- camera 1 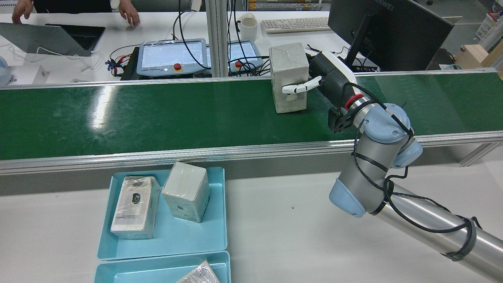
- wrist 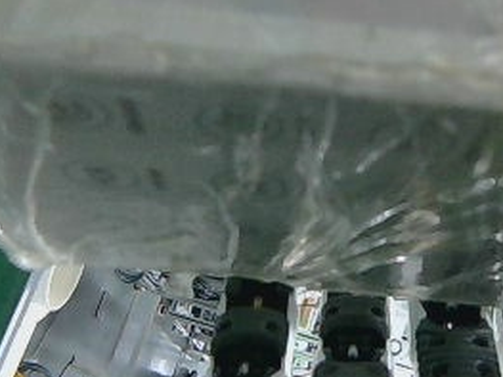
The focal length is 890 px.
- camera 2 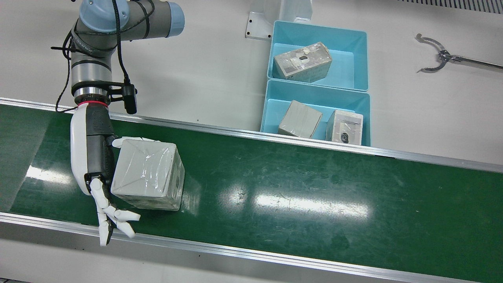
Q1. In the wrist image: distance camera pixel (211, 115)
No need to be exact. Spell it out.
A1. Eighty-nine millimetres

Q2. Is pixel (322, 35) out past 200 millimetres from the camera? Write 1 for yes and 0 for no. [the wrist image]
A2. 0

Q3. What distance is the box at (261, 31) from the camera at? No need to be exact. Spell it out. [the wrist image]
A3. Eighty-one millimetres

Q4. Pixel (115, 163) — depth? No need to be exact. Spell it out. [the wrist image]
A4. One hundred three millimetres

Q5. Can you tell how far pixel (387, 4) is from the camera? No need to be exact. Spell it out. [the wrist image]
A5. Eighty-one millimetres

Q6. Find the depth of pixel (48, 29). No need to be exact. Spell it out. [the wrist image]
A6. Eighty-one millimetres

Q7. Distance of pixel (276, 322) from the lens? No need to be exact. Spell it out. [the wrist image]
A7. One hundred seventy-one millimetres

